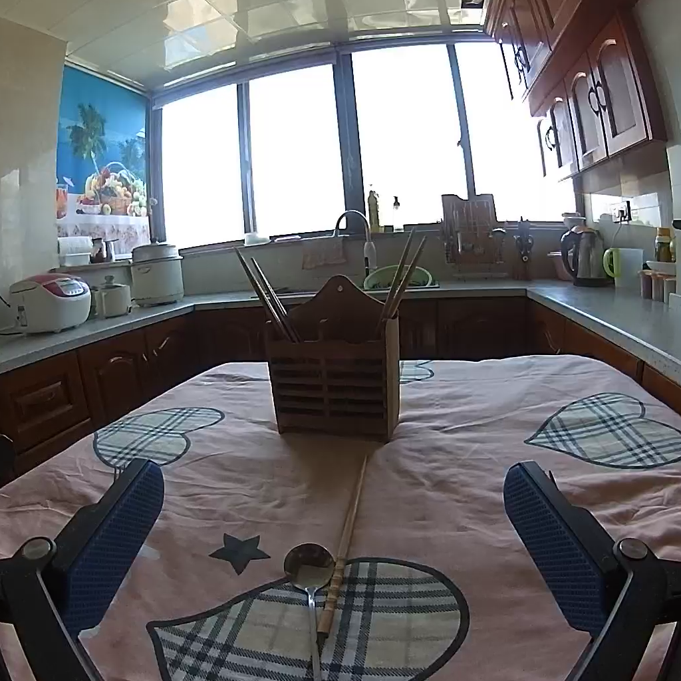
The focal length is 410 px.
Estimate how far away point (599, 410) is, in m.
0.403
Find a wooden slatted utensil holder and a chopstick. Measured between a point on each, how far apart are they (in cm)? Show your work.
Wooden slatted utensil holder: pixel (335, 383), depth: about 43.2 cm
Chopstick: pixel (354, 503), depth: about 31.0 cm
Gap across the image: about 8.6 cm
Depth gap = 43.2 - 31.0 = 12.2 cm
Distance = sqrt(gap across the image^2 + depth gap^2) = sqrt(8.6^2 + 12.2^2) = 14.9 cm
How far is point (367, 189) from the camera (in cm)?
202.9
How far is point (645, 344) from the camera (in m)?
0.496
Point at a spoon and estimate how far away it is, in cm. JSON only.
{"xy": [309, 562], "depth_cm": 23.3}
